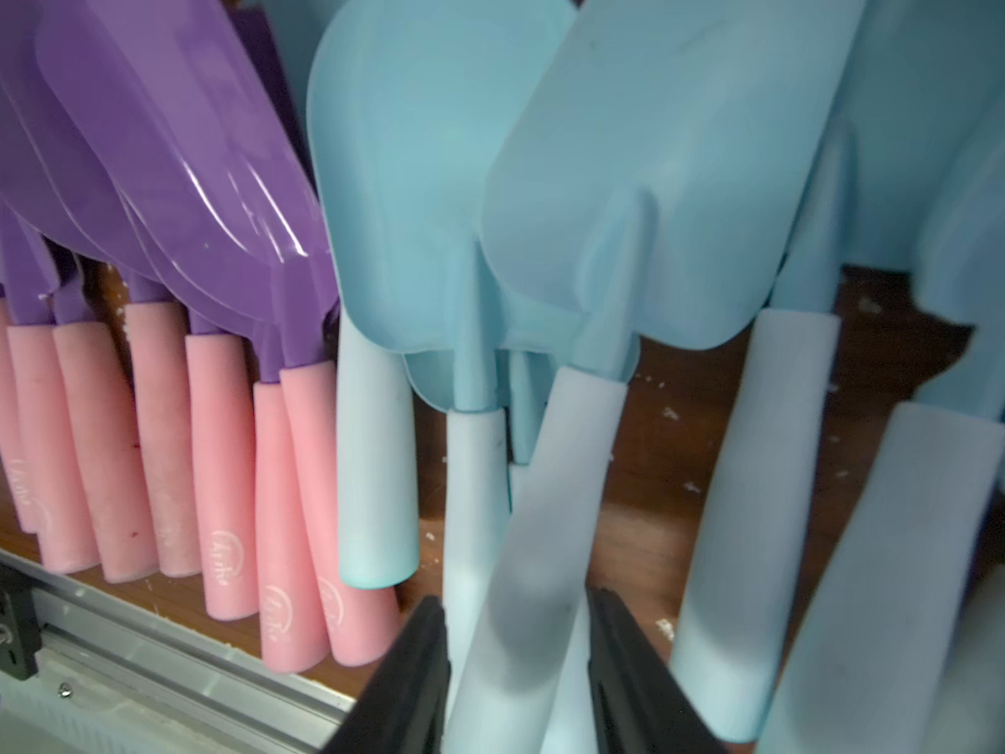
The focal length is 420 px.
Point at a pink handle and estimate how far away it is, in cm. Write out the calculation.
Location: (104, 441)
Edges: (84, 322), (133, 579)
Span in pixels = √((133 − 84)² + (579 − 322)²) = 262 px
Actual span ≈ 11.2 cm
Distance from the camera = focal length × actual span / span in pixels = 420 × 11.2 / 262 = 18.0 cm
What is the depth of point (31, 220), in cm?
14.6
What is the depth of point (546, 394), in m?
0.130
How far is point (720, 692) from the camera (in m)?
0.114
